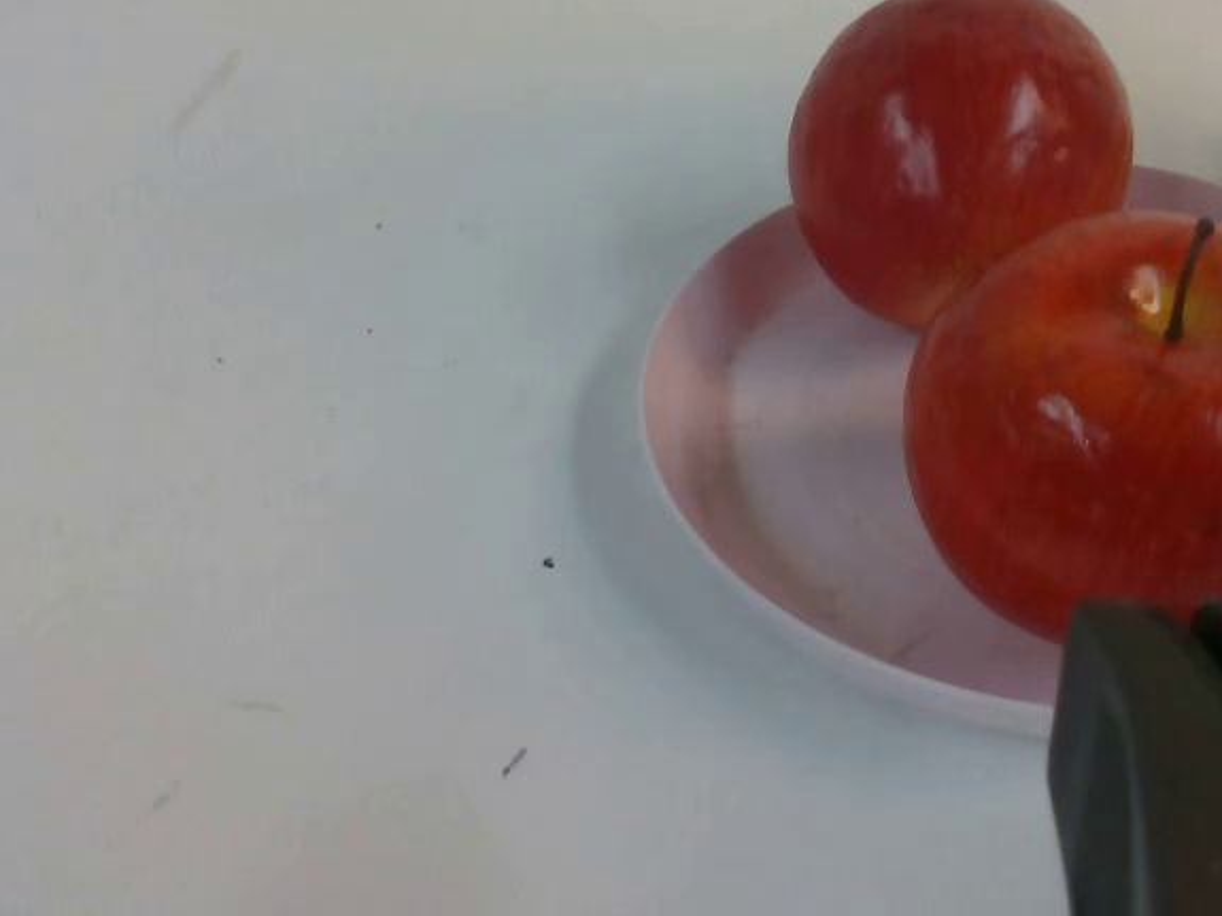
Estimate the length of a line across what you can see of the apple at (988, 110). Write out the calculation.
Actual size ≈ 7.5 cm
Edges: (801, 226), (1100, 42)
Size in pixels = √((1100 - 801)² + (226 - 42)²) = 351 px
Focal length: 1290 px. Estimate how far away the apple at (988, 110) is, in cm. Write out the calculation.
Depth = focal length · actual size / size in pixels = 1290 · 7.5 / 351 = 27.6 cm
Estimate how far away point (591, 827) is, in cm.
24.2
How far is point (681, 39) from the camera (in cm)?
47.4
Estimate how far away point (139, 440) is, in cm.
33.2
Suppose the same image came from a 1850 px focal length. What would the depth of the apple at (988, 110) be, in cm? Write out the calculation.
Depth = focal length · actual size / size in pixels = 1850 · 7.5 / 351 = 39.5 cm
